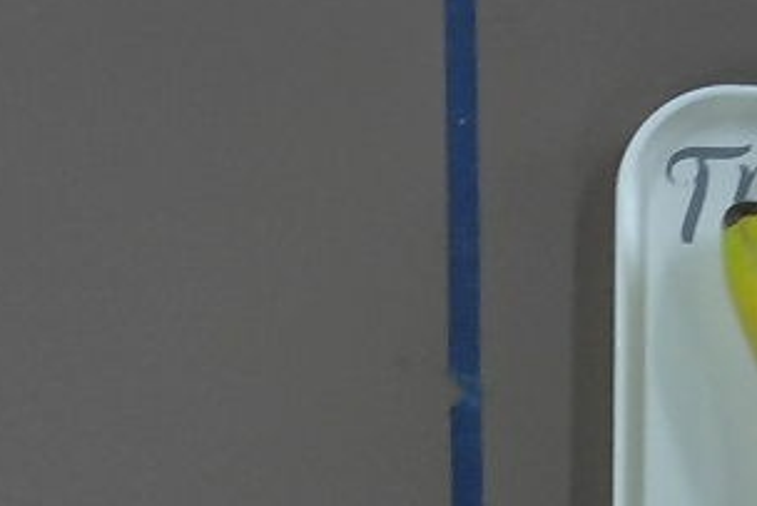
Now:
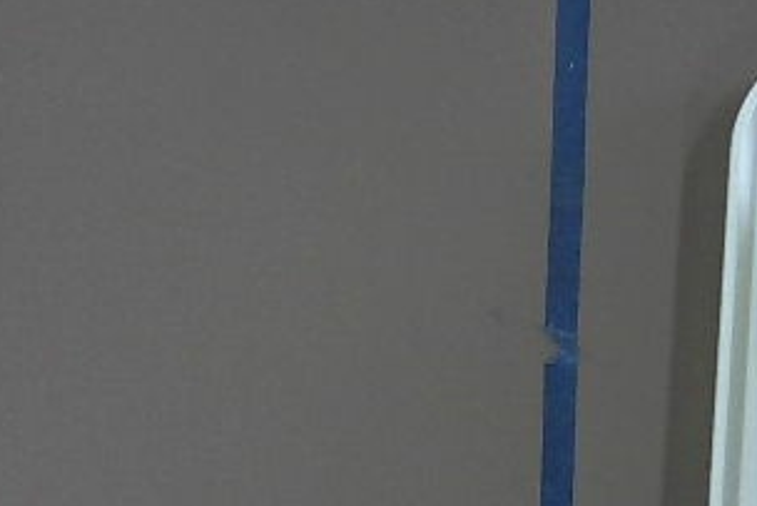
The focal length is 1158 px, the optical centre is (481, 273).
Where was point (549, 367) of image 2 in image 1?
[454, 410]
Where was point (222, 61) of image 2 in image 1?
[127, 133]
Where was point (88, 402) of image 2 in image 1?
[9, 467]
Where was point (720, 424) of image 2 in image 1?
[620, 462]
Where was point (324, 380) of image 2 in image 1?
[237, 435]
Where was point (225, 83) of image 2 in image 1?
[130, 154]
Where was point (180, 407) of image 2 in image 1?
[98, 468]
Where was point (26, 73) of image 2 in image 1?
out of view
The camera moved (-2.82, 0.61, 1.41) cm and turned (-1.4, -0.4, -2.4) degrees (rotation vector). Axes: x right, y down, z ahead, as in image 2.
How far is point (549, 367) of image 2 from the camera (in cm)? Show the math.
Same point in image 1: (454, 410)
Lens distortion: small
With the camera's turn undone = (454, 410) rotated by (1.4, 0.4, 2.4) degrees = (457, 380)
Shift in x = 457 - 549 = -92 px
Pixels from centre = 457 - 481 = -24 px
Depth = (focal length * move right - pixels from centre * move ahead) / shift = (1158 * (-2.82) - (-24) * 1.41) / (-92) = (-3265.56 - (-33.84)) / (-92) = -3231.72 / (-92) = 35.1 cm
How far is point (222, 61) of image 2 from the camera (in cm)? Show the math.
Same point in image 1: (127, 133)
Lens distortion: small
With the camera's turn undone = (127, 133) rotated by (1.4, 0.4, 2.4) degrees = (141, 90)
Shift in x = 141 - 222 = -81 px
Pixels from centre = 141 - 481 = -340 px
Depth = (focal length * move right - pixels from centre * move ahead) / shift = (1158 * (-2.82) - (-340) * 1.41) / (-81) = (-3265.56 - (-479.4)) / (-81) = -2786.16 / (-81) = 34.4 cm
